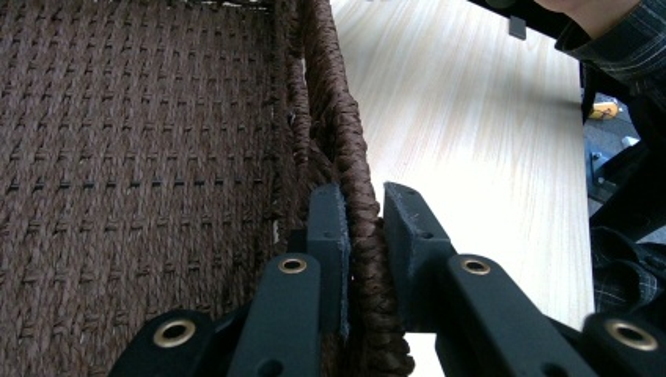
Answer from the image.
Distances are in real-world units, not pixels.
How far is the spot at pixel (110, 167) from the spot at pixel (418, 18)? about 346 millimetres
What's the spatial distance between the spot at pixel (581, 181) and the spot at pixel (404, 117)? about 169 millimetres
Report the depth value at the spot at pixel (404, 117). about 296 millimetres
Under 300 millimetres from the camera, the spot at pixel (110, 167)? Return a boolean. true
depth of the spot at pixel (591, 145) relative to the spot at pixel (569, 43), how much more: about 1012 millimetres
